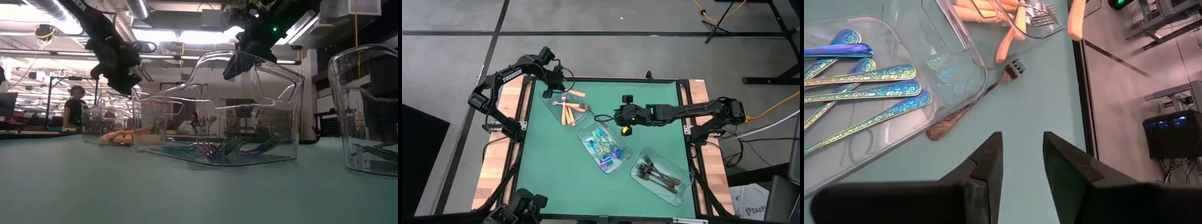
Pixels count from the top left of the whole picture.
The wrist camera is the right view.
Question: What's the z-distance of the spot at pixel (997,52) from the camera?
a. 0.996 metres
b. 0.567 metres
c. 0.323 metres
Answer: c

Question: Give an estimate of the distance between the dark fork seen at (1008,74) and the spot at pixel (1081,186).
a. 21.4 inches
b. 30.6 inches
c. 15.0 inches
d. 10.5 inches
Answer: d

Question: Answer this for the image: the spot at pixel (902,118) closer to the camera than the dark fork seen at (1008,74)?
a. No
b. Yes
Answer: b

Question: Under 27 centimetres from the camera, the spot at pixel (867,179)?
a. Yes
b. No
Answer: a

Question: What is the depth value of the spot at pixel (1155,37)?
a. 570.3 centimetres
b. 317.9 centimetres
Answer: b

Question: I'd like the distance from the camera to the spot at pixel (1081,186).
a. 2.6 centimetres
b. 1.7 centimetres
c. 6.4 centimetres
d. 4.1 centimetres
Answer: c

